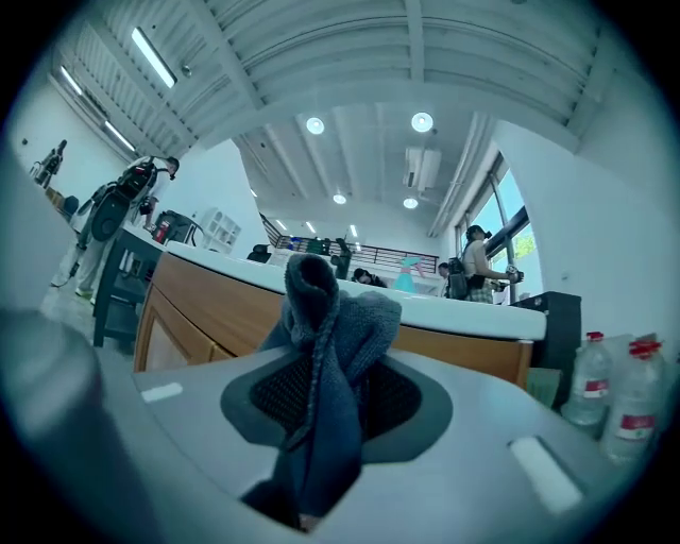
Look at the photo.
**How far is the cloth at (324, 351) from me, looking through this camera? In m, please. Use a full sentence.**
From where the picture was taken, the cloth at (324, 351) is about 0.082 meters away.

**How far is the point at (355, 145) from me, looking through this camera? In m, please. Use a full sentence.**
From where the picture was taken, the point at (355, 145) is about 4.683 meters away.

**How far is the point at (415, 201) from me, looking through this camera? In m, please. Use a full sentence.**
From where the picture was taken, the point at (415, 201) is about 5.404 meters away.

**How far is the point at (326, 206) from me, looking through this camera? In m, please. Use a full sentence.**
From where the picture was taken, the point at (326, 206) is about 7.262 meters away.

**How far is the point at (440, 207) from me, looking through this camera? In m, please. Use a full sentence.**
From where the picture was taken, the point at (440, 207) is about 5.315 meters away.

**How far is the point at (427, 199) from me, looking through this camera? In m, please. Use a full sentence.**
From where the picture was taken, the point at (427, 199) is about 5.316 meters away.

